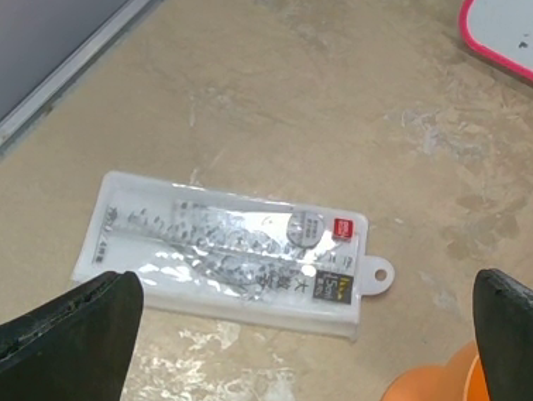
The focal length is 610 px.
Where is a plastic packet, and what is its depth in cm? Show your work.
Location: (246, 260)
Endpoints: (87, 231), (391, 283)
Apparent size = √((391 - 87)² + (283 - 231)²) = 308 px
Real size ≈ 19.2 cm
Depth = focal length · real size / apparent size = 610 · 19.2 / 308 = 38.0 cm
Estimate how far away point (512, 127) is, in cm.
45.7
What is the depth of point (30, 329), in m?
0.101
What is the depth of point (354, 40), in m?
0.466
